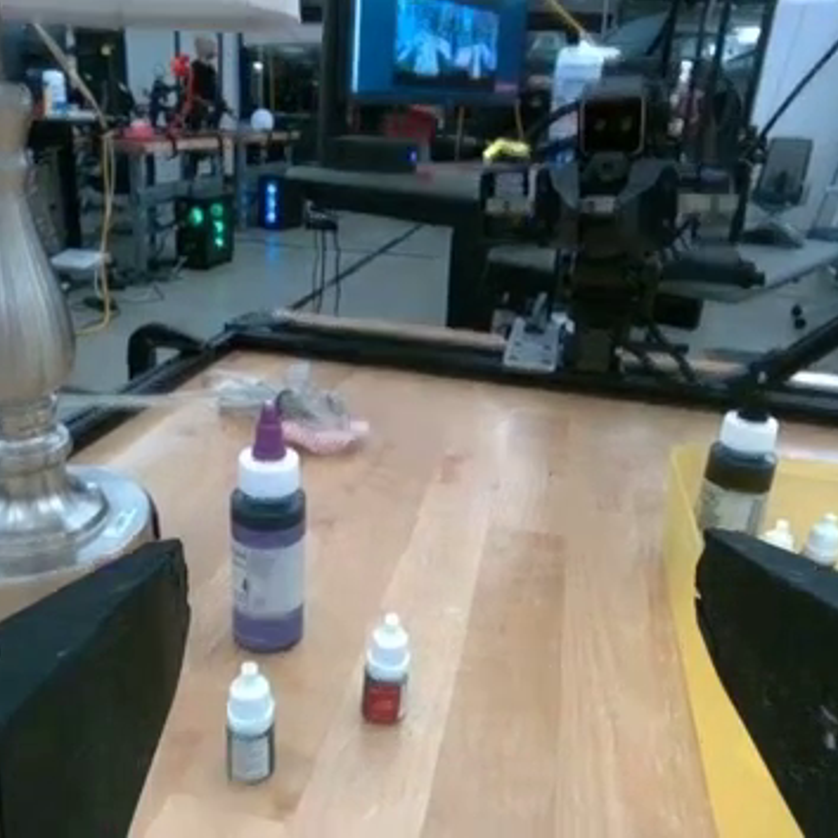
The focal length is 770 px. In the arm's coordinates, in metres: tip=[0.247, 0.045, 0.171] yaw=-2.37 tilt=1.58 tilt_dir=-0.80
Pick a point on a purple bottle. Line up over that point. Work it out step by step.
Purple bottle: at (268, 505)
Spot straight below the gripper: below the picture
Error right in the picture ≈ -0.047 m
Error up in the picture ≈ 0.204 m
Picture right, in the arm's axes = (cos(yaw), sin(yaw)) = (cos(-2.37), sin(-2.37)) = (-0.717, -0.697)
Picture up, in the arm's axes = (-sin(yaw), cos(yaw)) = (0.697, -0.717)
Move = error right × picture right + error up × picture up = -0.047 × (-0.717, -0.697) + 0.204 × (0.697, -0.717) = (0.176, -0.114) m
New position = tip + move = (0.247, 0.045) + (0.176, -0.114) = (0.423, -0.069) m
Distance to move = √(0.176² + (-0.114)²) = 0.210 m
Lined up before the move (within 0.02 m)? 0.210 ≥ 0.02, so no
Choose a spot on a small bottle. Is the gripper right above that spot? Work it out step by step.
Small bottle: at (252, 704)
Spot straight below the gripper: below the picture
Error right in the picture ≈ -0.044 m
Error up in the picture ≈ 0.133 m
Picture right, in the arm's axes = (cos(yaw), sin(yaw)) = (cos(-2.37), sin(-2.37)) = (-0.717, -0.697)
Picture up, in the arm's axes = (-sin(yaw), cos(yaw)) = (0.697, -0.717)
Move = error right × picture right + error up × picture up = -0.044 × (-0.717, -0.697) + 0.133 × (0.697, -0.717) = (0.124, -0.065) m
New position = tip + move = (0.247, 0.045) + (0.124, -0.065) = (0.371, -0.020) m
Distance to move = √(0.124² + (-0.065)²) = 0.140 m
Lined up (within 0.02 m)? 0.140 ≥ 0.02, so no
